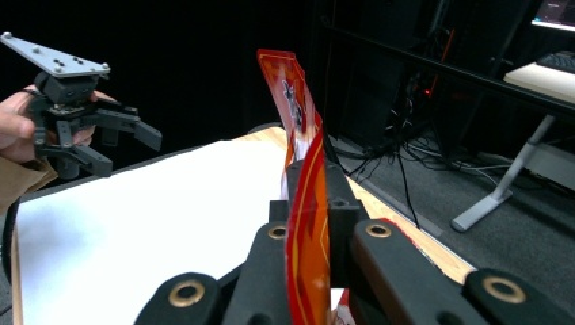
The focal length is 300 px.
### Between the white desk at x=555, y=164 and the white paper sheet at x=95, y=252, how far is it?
71.1 inches

